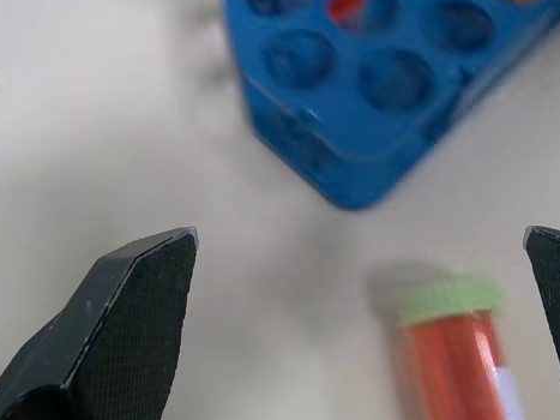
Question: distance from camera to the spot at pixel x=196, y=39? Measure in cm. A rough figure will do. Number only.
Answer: 23

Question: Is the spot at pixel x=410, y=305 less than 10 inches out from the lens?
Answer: yes

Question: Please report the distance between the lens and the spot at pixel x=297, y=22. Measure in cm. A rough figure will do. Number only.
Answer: 18

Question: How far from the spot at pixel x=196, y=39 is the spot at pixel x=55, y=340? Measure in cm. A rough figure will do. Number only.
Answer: 19

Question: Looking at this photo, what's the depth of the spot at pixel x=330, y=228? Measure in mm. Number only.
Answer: 186

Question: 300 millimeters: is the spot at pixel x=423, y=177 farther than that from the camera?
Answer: no

